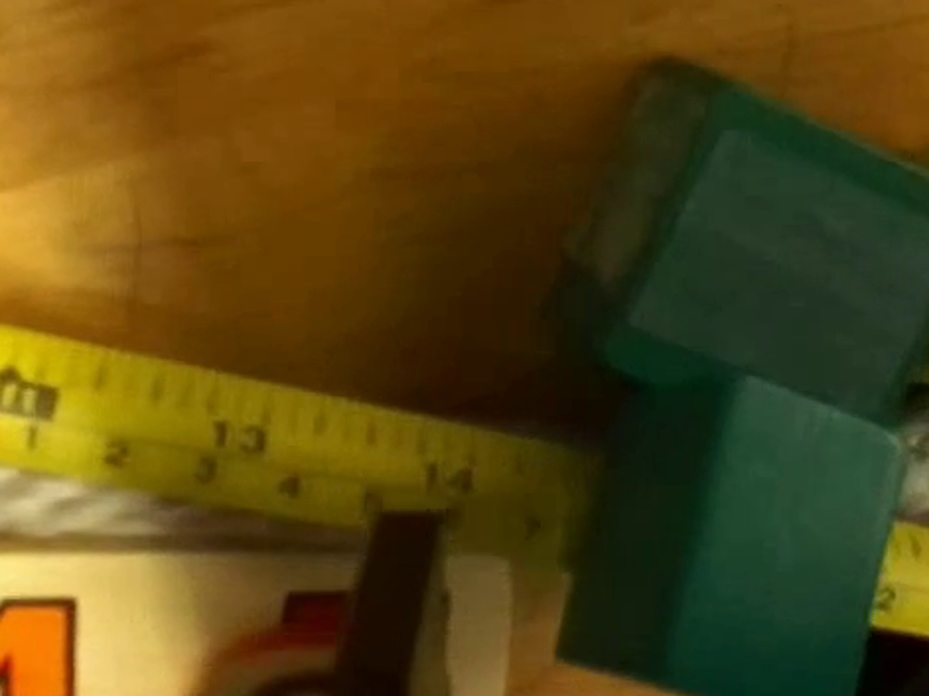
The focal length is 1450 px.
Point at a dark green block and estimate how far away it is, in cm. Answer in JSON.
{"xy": [726, 570], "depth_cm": 15.8}
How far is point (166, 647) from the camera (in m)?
0.186
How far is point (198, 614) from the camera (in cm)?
18.6
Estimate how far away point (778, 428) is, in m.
0.160
